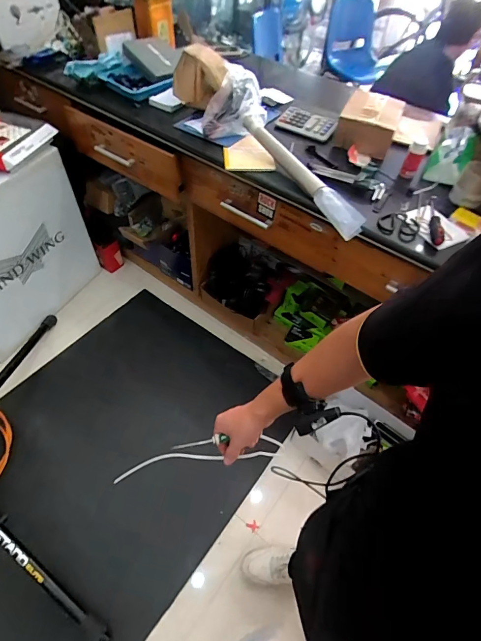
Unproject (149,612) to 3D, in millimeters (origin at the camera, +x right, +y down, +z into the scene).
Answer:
(-289, 925, 1145)

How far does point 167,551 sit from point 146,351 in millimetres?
819

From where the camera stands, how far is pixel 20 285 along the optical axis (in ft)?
5.052

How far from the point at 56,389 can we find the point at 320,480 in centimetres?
116.4

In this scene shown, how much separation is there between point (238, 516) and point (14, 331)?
1.225m

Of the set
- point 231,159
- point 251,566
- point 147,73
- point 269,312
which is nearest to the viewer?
point 231,159

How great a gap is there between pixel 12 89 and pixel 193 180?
94.5cm

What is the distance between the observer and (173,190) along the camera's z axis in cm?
132.0

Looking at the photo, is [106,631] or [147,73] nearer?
[106,631]

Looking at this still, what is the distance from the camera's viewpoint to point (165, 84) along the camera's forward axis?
1229 millimetres

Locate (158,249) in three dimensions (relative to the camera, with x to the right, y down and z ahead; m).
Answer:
(-0.383, -0.330, 1.684)

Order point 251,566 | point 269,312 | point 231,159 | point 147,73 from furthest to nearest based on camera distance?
point 269,312
point 147,73
point 251,566
point 231,159

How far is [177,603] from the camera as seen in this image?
116.0 cm

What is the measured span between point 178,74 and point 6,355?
4.415 feet

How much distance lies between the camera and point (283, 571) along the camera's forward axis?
3.709ft

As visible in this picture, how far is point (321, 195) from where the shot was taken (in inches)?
38.40

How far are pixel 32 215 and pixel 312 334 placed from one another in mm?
1245

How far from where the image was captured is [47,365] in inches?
62.15

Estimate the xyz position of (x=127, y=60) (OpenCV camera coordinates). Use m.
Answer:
(-0.401, -0.919, 1.280)

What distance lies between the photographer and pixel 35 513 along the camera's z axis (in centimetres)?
126.1

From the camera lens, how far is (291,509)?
129.8 centimetres

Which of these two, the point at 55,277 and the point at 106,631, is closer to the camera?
the point at 106,631

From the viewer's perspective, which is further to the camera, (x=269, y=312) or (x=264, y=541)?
(x=269, y=312)
